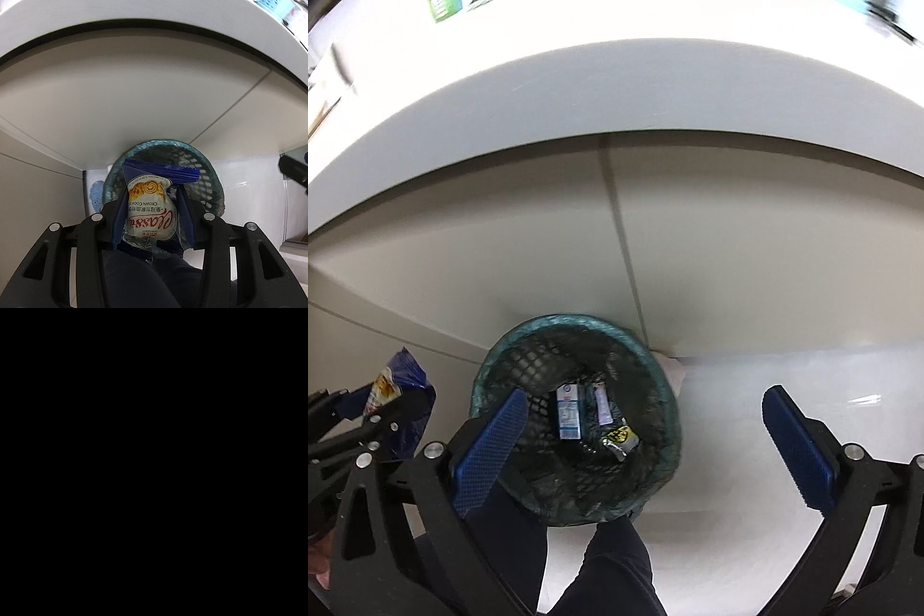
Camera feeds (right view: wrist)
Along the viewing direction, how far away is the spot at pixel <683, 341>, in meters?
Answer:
Somewhere near 0.448 m.
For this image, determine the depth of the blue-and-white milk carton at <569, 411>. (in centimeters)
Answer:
It's about 53.3 cm away.
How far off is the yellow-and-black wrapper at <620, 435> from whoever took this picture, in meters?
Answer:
It's roughly 0.531 m from the lens.
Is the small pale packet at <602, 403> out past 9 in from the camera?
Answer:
yep
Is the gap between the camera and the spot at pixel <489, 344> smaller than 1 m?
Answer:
yep
